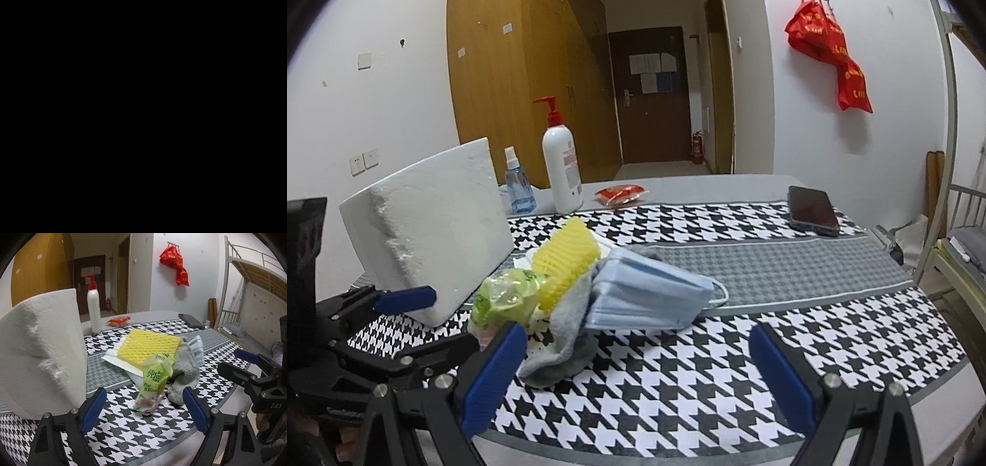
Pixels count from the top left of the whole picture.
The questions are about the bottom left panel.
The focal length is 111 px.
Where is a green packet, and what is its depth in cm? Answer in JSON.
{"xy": [155, 376], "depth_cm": 12.6}
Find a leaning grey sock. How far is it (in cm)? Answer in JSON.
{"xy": [184, 371], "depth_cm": 15.9}
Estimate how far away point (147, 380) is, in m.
0.129
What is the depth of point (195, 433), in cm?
11.8
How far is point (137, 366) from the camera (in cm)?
19.7
